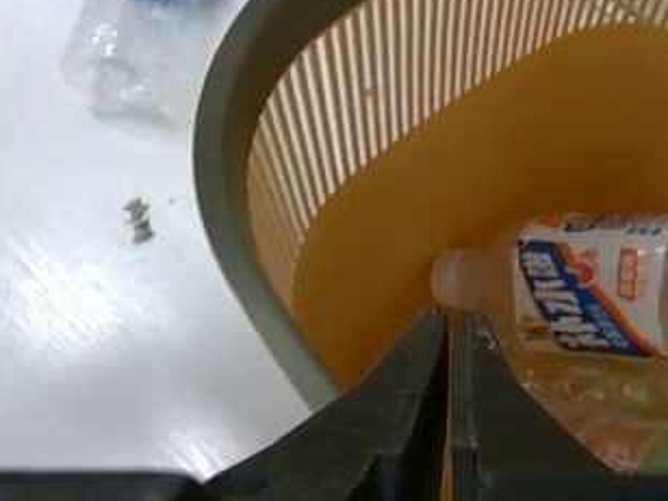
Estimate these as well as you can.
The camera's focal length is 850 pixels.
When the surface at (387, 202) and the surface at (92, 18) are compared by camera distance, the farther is the surface at (92, 18).
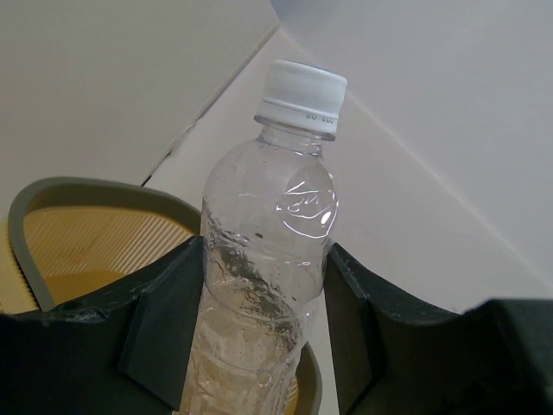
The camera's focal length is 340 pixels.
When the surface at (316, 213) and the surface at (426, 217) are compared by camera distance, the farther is the surface at (426, 217).
